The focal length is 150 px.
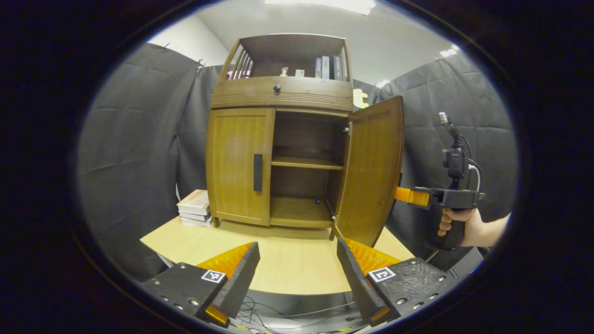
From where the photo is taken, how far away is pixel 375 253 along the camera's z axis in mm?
97

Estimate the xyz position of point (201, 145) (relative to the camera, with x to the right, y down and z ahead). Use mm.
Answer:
(-636, -168, 825)

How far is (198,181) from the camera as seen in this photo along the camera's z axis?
2.819ft

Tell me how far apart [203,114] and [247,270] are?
1.052 metres

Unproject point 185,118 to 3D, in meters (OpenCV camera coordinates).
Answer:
(-0.804, -0.408, 0.778)

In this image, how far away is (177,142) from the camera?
780mm

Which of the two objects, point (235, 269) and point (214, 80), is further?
point (214, 80)

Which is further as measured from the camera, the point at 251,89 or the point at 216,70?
the point at 216,70

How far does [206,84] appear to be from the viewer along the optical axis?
757mm

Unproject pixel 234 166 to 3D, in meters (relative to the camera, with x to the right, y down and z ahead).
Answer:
(-0.177, -0.006, 0.387)

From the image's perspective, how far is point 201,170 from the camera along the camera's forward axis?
853mm

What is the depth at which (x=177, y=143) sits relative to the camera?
0.786 m

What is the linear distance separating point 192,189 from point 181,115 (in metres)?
0.619

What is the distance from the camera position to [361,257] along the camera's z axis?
0.325 ft

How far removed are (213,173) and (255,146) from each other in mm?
161

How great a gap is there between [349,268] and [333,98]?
0.395 metres

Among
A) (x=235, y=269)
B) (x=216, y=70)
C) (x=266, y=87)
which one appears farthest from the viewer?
(x=216, y=70)

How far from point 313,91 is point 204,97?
881mm

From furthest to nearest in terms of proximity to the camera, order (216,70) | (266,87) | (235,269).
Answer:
(216,70), (266,87), (235,269)

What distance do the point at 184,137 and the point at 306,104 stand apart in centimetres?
93.0

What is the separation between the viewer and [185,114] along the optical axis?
776 millimetres

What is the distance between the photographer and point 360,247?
0.115m
